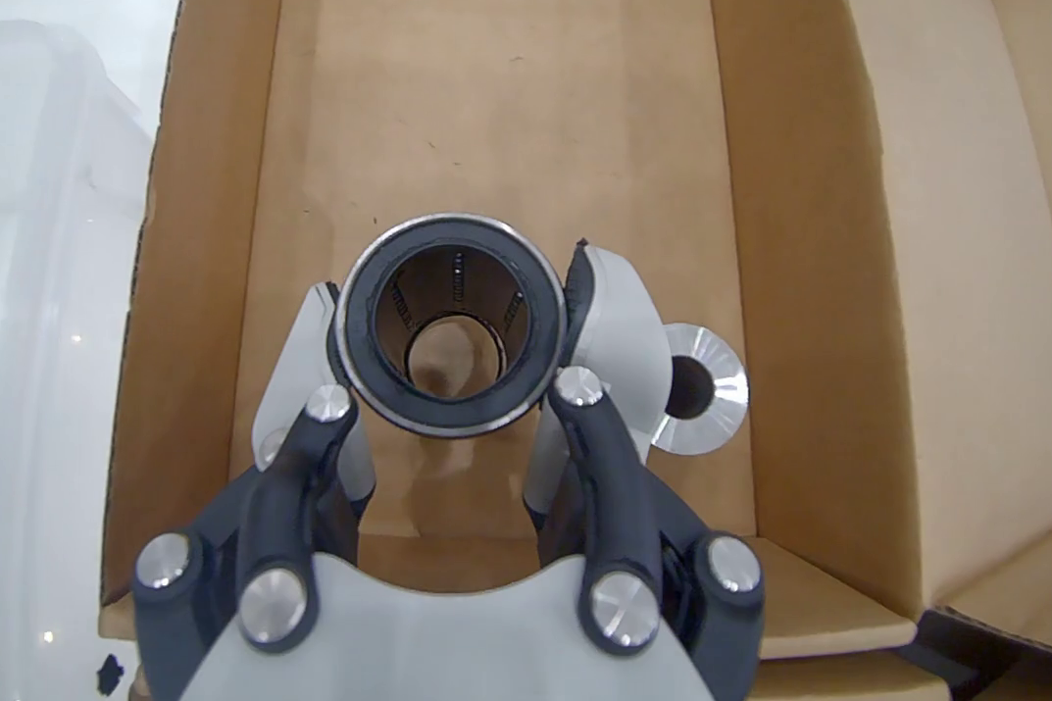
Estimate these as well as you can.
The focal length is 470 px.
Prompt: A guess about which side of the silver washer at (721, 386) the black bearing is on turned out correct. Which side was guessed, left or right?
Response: left

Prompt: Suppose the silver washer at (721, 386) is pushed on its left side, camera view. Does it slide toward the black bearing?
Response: no

